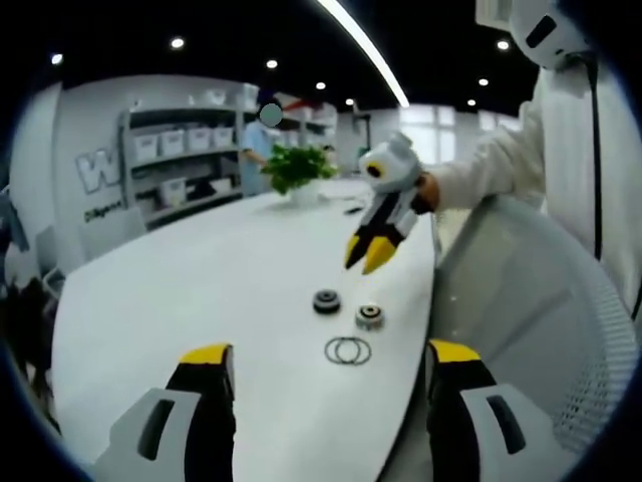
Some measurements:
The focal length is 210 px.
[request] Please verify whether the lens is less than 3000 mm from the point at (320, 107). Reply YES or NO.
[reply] NO.
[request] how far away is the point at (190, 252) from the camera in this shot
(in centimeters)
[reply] It's about 55.3 cm away.
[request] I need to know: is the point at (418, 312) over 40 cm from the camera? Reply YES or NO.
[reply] NO.
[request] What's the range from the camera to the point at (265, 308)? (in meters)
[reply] Around 0.324 m.
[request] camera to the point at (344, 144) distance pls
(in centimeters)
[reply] It's about 491.0 cm away.
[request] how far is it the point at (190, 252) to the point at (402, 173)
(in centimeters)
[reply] 60.1 cm or so.
